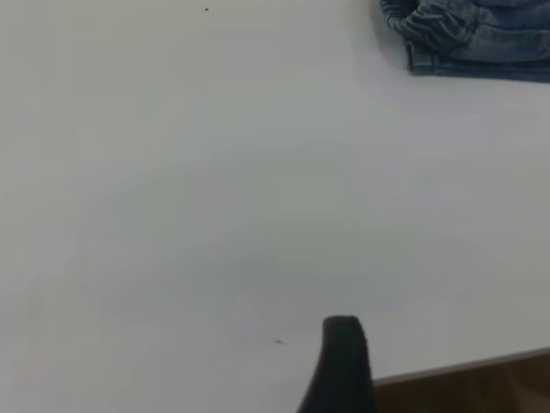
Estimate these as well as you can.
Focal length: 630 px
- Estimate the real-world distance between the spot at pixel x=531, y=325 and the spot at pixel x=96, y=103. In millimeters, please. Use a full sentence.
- The distance of the spot at pixel x=531, y=325 from the spot at pixel x=96, y=103 is about 369 millimetres.
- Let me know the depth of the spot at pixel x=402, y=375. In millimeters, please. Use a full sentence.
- The spot at pixel x=402, y=375 appears at a camera distance of 385 millimetres.
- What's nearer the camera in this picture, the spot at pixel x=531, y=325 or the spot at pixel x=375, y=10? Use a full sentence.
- Of the spot at pixel x=531, y=325 and the spot at pixel x=375, y=10, the shallower in depth is the spot at pixel x=531, y=325.
